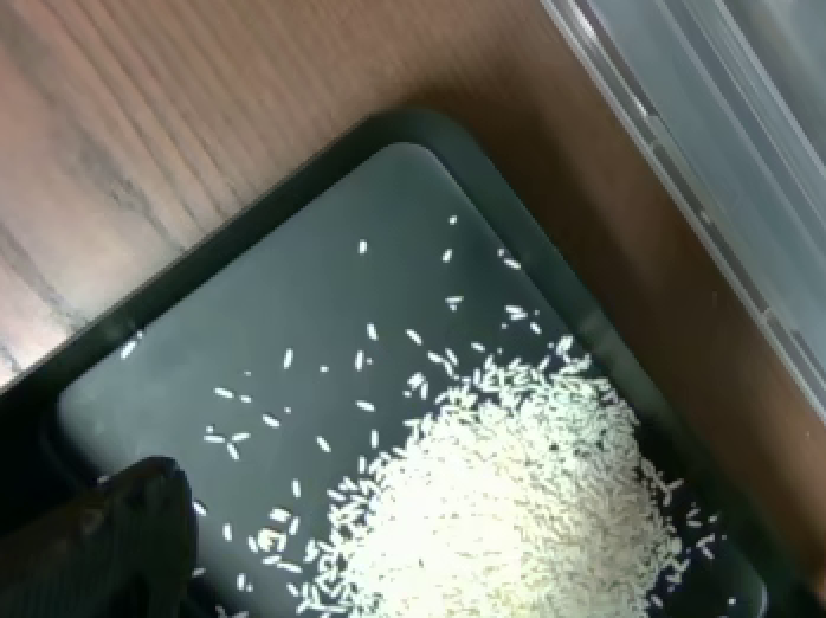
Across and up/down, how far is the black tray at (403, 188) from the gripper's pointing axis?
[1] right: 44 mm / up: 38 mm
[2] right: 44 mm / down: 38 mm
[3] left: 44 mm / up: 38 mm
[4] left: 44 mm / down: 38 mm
[4] left: 44 mm / down: 38 mm
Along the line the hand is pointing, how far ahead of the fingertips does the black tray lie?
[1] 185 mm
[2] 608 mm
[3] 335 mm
[1] 185 mm
